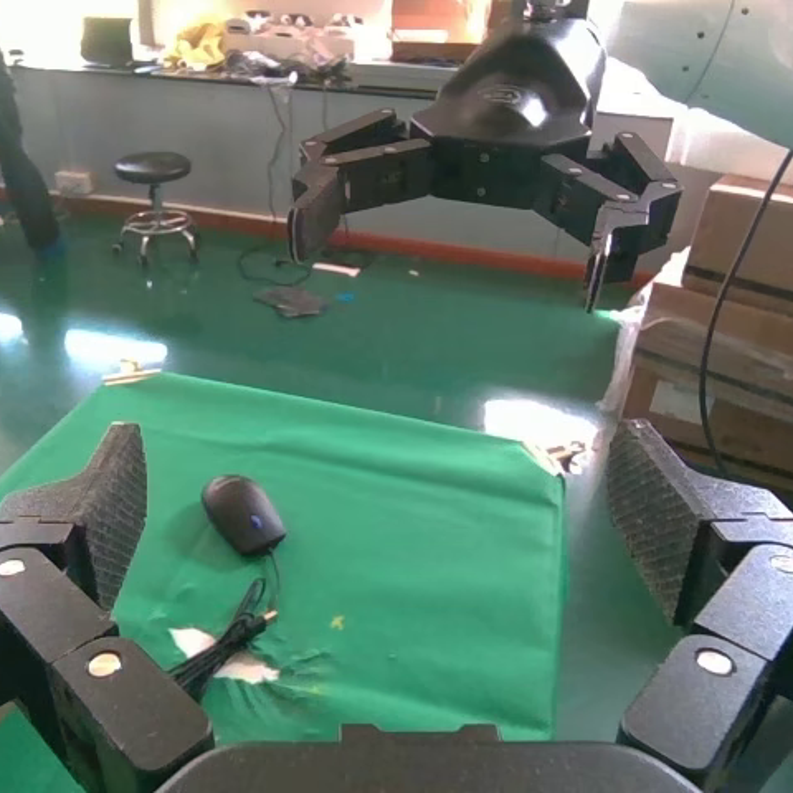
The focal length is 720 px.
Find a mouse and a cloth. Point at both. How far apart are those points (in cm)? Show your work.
Mouse: pixel (237, 504), depth: about 70.4 cm
Cloth: pixel (412, 640), depth: about 62.1 cm
Gap across the image: about 19.4 cm
Depth gap = 70.4 - 62.1 = 8.3 cm
Straight-line distance = sqrt(gap across the image^2 + depth gap^2) = sqrt(19.4^2 + 8.3^2) = 21.1 cm
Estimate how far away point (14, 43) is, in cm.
369.9
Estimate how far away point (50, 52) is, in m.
3.662
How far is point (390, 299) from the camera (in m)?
3.019
